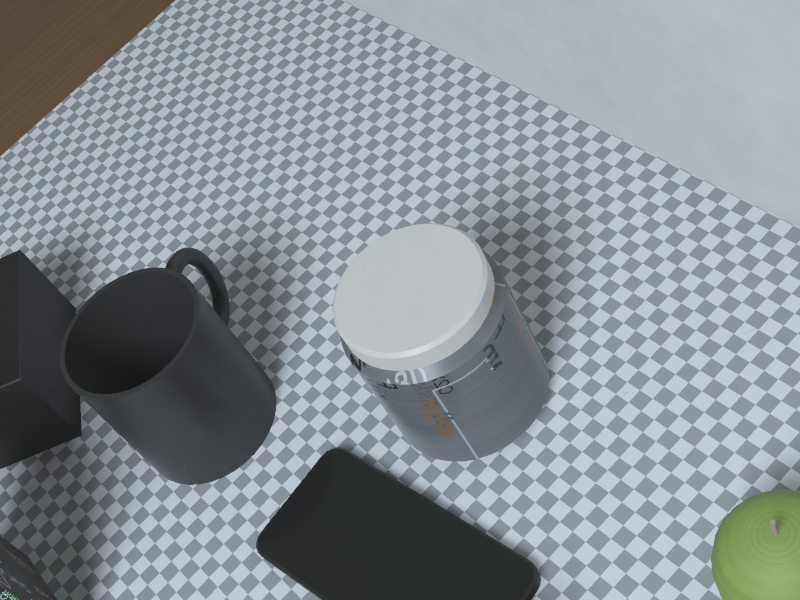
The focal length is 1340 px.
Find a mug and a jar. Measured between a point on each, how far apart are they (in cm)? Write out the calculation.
Mug: at (193, 393), depth ≈ 71.4 cm
Jar: at (441, 342), depth ≈ 63.2 cm
Difference across the image ≈ 13.4 cm
Depth difference = 71.4 − 63.2 = 8.2 cm
Straight-line distance = √(difference across the image² + depth difference²) = √(13.4² + 8.2²) = 15.7 cm
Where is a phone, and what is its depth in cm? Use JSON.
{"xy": [385, 541], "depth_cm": 69.1}
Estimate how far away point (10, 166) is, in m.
1.016
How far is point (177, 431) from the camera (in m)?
0.726
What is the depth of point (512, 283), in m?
0.770
